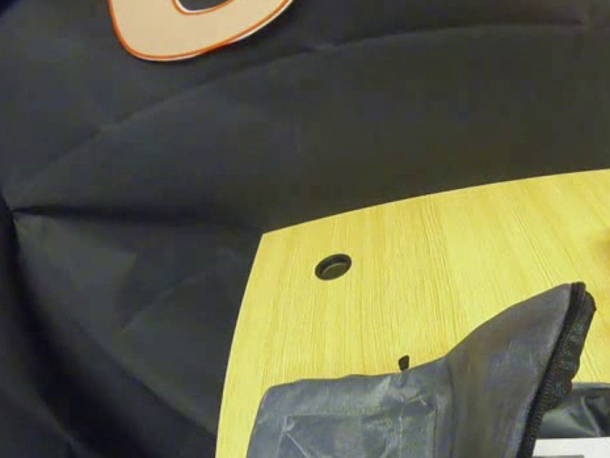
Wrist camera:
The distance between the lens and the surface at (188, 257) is 79.3 centimeters.
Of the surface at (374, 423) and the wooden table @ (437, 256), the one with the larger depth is the wooden table @ (437, 256).
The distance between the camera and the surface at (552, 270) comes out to 46.3 centimeters.
